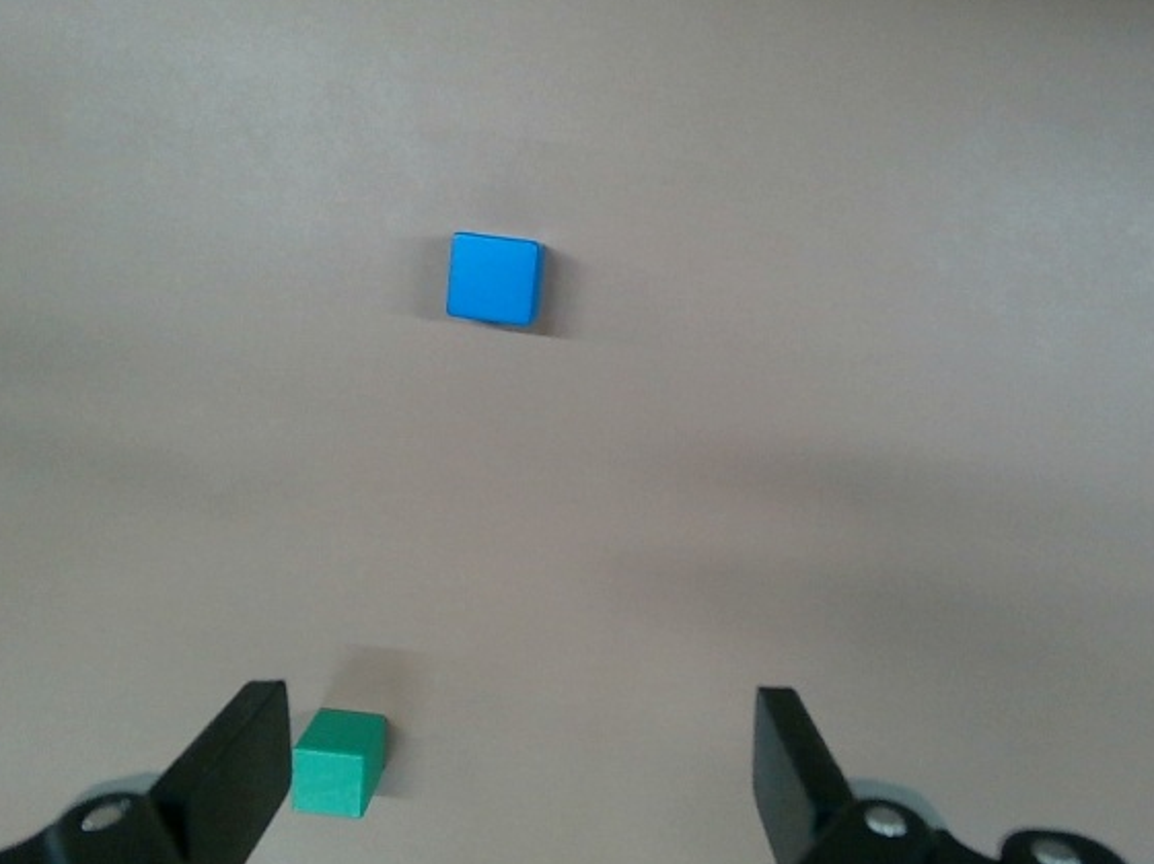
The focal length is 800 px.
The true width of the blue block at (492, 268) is 5.4 centimetres.
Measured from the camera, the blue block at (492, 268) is 46.2 centimetres away.
